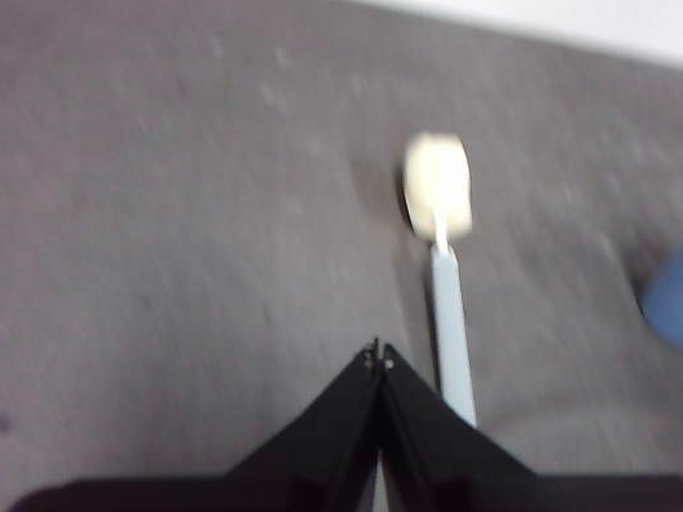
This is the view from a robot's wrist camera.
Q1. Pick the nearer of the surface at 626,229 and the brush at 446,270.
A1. the brush at 446,270

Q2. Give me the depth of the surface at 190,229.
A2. 0.415m

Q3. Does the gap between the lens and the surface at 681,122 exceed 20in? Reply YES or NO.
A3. YES

